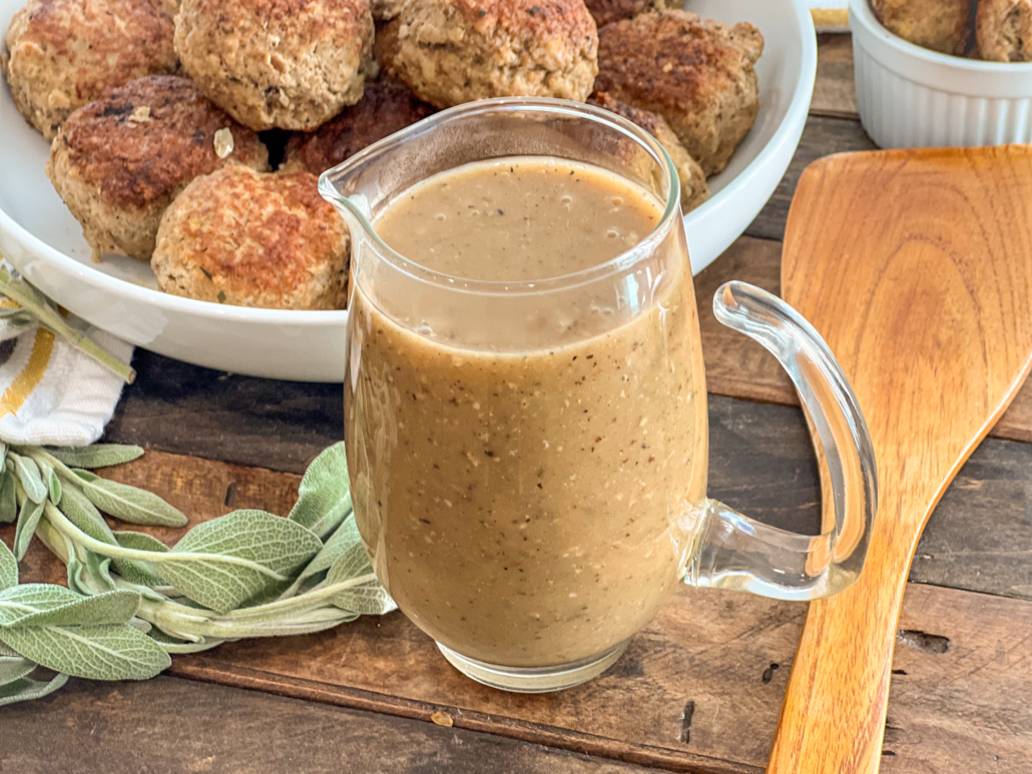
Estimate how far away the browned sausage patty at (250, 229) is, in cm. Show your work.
Edge pixels: (156, 236), (349, 236)
Physical size: about 5.4 cm
Size in the image = 349 - 156 = 193 px
Focal length: about 2040 px
Distance from the camera = focal length * physical size / size in the image = 2040 * 5.4 / 193 = 57.1 cm
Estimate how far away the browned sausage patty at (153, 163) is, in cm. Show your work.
Edge pixels: (95, 253), (255, 132)
Physical size: about 5.9 cm
Size in the image = sqrt((255 - 95)^2 + (253 - 132)^2) = 201 px
Distance from the camera = focal length * physical size / size in the image = 2040 * 5.9 / 201 = 59.9 cm
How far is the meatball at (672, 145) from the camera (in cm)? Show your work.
Edge pixels: (601, 92), (700, 204)
Physical size: about 4.4 cm
Size in the image = sqrt((700 - 601)^2 + (204 - 92)^2) = 149 px
Distance from the camera = focal length * physical size / size in the image = 2040 * 4.4 / 149 = 60.2 cm
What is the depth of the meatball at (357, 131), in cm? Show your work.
Edge pixels: (279, 170), (415, 97)
Physical size: about 4.5 cm
Size in the image = sqrt((415 - 279)^2 + (170 - 97)^2) = 154 px
Distance from the camera = focal length * physical size / size in the image = 2040 * 4.5 / 154 = 59.6 cm
